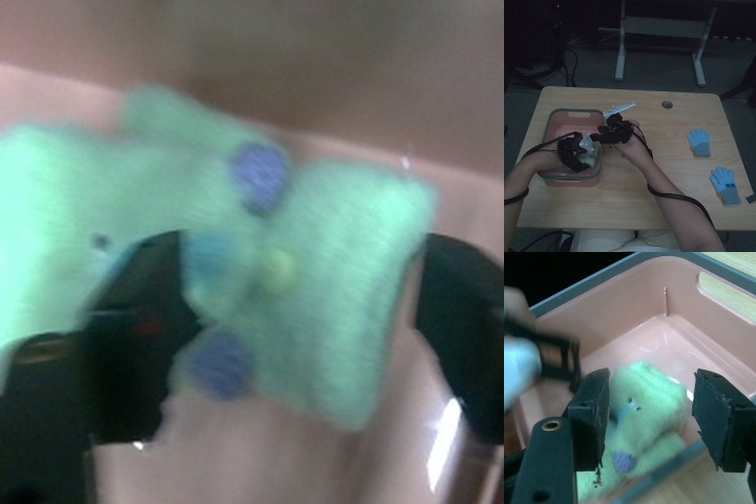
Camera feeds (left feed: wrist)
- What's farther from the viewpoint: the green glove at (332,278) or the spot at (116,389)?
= green glove at (332,278)
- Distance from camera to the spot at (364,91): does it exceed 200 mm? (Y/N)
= N
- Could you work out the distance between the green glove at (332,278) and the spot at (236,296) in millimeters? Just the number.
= 22
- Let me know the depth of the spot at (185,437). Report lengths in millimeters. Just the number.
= 145
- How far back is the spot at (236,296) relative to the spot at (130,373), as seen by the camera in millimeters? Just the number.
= 31
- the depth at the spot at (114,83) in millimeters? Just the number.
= 158
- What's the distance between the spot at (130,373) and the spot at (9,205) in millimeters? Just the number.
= 54
